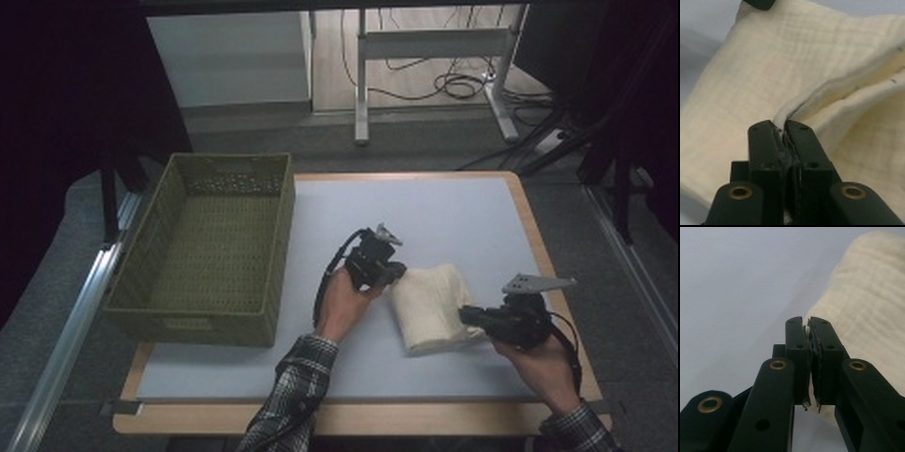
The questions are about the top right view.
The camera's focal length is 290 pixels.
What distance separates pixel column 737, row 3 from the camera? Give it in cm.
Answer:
29.1 centimeters.
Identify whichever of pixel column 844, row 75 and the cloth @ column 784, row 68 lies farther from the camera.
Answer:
The cloth @ column 784, row 68.
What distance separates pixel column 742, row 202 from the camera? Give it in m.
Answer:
0.066 meters.
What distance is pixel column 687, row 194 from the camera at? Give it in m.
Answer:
0.141 meters.
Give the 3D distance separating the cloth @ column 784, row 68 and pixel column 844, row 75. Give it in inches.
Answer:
2.2 inches.
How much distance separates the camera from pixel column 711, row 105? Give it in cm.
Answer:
17.2 centimeters.
